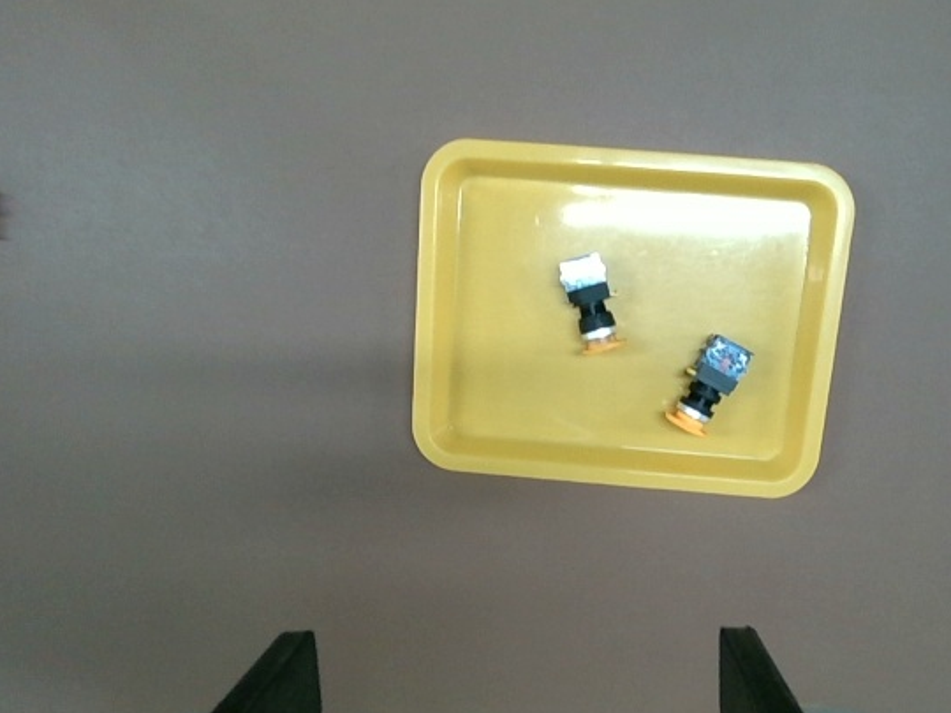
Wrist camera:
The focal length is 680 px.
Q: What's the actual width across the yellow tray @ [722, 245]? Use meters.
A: 0.328 meters
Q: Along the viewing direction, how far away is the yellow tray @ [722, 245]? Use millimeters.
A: About 546 millimeters.
